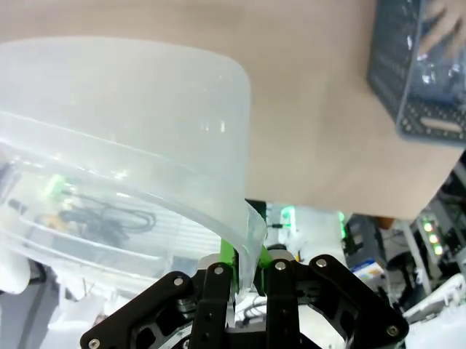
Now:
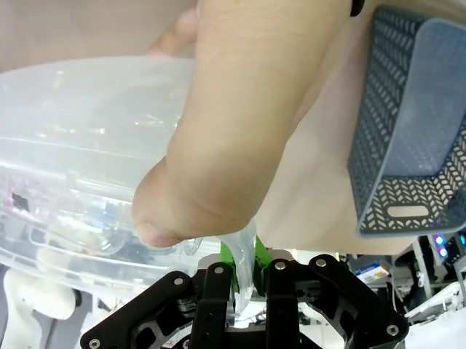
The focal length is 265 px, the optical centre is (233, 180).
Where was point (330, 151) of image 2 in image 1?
[348, 54]
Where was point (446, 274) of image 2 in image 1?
[441, 274]
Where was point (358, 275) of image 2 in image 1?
[355, 274]
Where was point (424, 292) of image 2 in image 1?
[423, 289]
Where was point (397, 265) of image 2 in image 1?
[388, 268]
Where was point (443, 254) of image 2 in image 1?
[438, 251]
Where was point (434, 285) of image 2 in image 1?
[432, 282]
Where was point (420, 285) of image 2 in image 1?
[418, 282]
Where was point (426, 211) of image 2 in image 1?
[458, 128]
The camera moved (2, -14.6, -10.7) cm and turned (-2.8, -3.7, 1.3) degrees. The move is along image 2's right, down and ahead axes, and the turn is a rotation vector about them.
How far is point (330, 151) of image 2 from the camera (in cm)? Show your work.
In image 1: (348, 54)
Lens distortion: too large to triangulate
Depth by eye ≈ 39.8 cm
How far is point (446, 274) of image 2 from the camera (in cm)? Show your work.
In image 1: (441, 274)
Lens distortion: too large to triangulate
Depth by eye ≈ 162.8 cm
